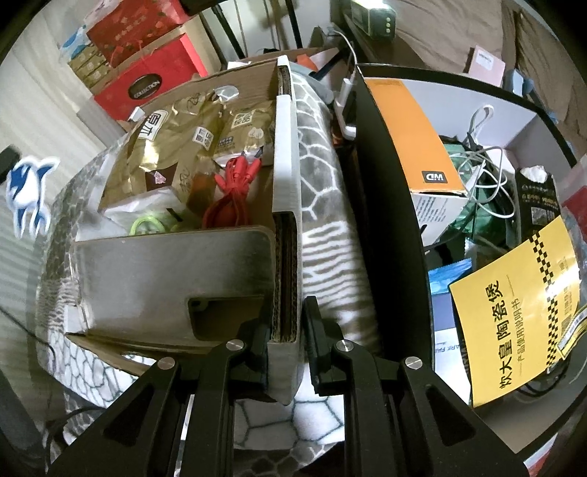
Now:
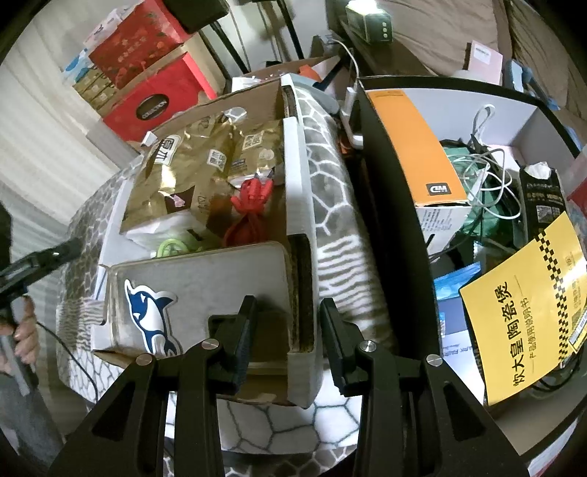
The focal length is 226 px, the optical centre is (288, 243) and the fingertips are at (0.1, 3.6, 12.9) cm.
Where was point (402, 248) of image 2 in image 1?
[393, 238]
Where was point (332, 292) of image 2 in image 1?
[316, 280]
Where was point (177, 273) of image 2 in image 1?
[154, 253]
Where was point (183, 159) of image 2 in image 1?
[168, 134]
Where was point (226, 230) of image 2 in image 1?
[207, 209]
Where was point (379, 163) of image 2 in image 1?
[372, 150]
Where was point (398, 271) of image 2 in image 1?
[386, 262]
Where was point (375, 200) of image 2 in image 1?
[364, 192]
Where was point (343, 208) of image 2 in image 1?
[332, 192]
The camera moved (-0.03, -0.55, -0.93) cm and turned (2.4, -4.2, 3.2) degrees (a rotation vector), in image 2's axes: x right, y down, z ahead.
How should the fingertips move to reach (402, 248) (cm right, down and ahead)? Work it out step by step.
Match in image 1: (393, 238)
Lens distortion: too large to triangulate
Depth: about 13.9 cm
Right of the camera: about 7.7 cm
Down from the camera: about 0.4 cm
Offset = (right, down, depth) - fingertips = (7.7, 0.4, 13.9) - (0.1, 3.6, 12.9) = (7.6, -3.2, 1.0) cm
Between the fingers? no
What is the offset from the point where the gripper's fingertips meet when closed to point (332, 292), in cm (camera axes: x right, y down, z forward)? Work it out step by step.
Match in image 1: (316, 280)
Lens distortion: small
With the camera's turn undone = (316, 280) rotated by (-2.4, 4.2, -3.2) degrees = (336, 288)
Disparity in x = 336 - 332 = 4 px, too small to triangulate
Depth: about 15.2 cm
Right of the camera: about 3.1 cm
Down from the camera: about 3.4 cm
Offset = (right, down, depth) - fingertips = (3.1, 3.4, 15.2) - (0.1, 3.6, 12.9) = (3.0, -0.2, 2.3) cm
Between the fingers? no
